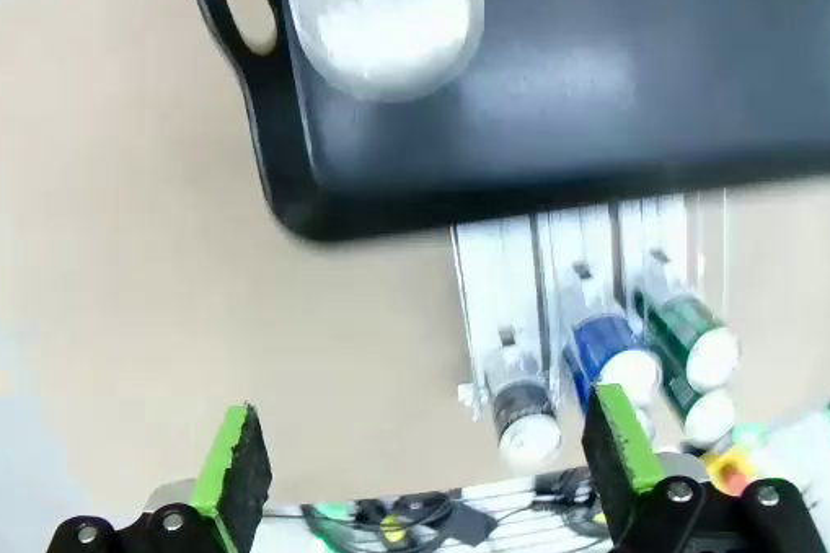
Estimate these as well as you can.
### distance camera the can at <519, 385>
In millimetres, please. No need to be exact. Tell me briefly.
Somewhere near 469 mm.

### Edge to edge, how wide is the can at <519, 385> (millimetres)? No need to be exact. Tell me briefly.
roughly 50 mm

